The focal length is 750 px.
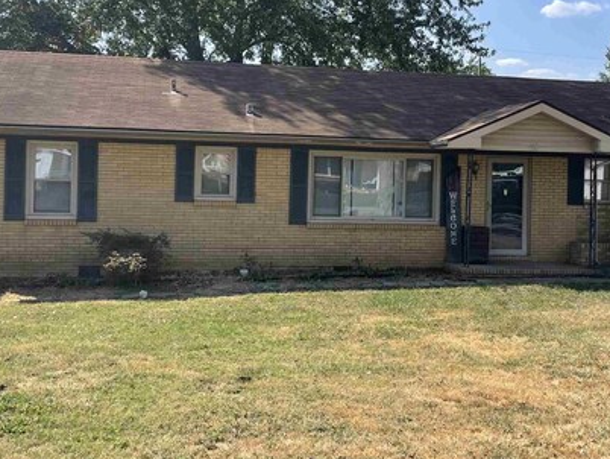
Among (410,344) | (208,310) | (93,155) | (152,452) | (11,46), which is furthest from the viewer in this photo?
(11,46)

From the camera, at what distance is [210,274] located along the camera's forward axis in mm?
13998

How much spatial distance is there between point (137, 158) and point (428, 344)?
25.1ft

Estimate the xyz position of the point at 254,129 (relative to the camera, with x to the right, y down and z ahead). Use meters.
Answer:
(-0.94, -1.86, 13.99)

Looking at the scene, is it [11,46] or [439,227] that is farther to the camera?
[11,46]

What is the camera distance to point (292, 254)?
571 inches

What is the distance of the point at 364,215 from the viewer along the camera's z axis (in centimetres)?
1487

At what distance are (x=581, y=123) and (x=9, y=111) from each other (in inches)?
412

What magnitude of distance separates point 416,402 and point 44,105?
10398 mm

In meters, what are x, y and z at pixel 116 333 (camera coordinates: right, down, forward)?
(-2.14, 1.17, 8.78)

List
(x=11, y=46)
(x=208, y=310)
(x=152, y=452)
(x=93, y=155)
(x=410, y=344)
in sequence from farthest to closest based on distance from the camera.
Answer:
(x=11, y=46) → (x=93, y=155) → (x=208, y=310) → (x=410, y=344) → (x=152, y=452)

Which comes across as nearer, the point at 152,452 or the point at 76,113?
the point at 152,452

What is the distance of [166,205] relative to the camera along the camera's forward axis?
1403 centimetres

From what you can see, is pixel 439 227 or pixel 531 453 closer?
pixel 531 453

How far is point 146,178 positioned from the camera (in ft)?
45.8

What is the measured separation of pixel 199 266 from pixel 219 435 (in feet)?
29.6

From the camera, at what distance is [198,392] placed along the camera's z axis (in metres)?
6.30

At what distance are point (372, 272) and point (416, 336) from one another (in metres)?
5.64

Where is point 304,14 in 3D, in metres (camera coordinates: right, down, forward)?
(-0.03, -6.83, 23.55)

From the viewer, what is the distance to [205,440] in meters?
5.22

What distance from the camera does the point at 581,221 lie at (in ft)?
50.4

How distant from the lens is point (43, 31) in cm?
2444

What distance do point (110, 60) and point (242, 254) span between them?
6303mm
